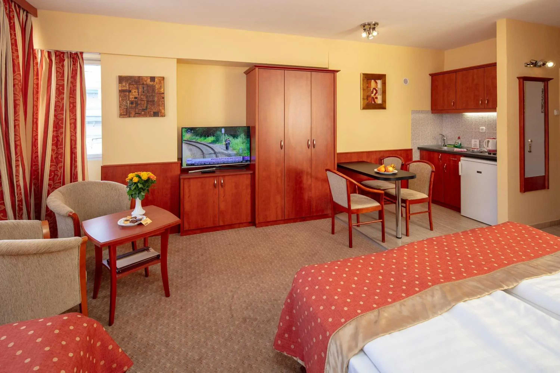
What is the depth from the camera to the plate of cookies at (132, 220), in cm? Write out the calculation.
Edge pixels: (118, 219), (146, 218)
True size across the line of sight ~ 21.2 cm
Size in pixels = sqrt((146 - 118)**2 + (219 - 218)**2) = 28 px
Focal length ~ 340 px
Distance from the camera = focal length * true size / size in pixels = 340 * 21.2 / 28 = 257.4 cm
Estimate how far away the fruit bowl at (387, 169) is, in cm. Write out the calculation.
Edge pixels: (374, 171), (397, 170)
True size across the line of sight ~ 26.4 cm
Size in pixels = sqrt((397 - 374)**2 + (171 - 170)**2) = 23 px
Distance from the camera = focal length * true size / size in pixels = 340 * 26.4 / 23 = 390.3 cm
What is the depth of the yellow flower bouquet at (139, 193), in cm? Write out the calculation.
Edge pixels: (141, 171), (141, 215)
True size across the line of sight ~ 35.4 cm
Size in pixels = 215 - 171 = 44 px
Distance from the camera = focal length * true size / size in pixels = 340 * 35.4 / 44 = 273.5 cm
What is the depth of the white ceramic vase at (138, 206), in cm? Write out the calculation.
Edge pixels: (138, 198), (138, 216)
True size across the line of sight ~ 14.6 cm
Size in pixels = 216 - 198 = 18 px
Distance from the camera = focal length * true size / size in pixels = 340 * 14.6 / 18 = 275.8 cm
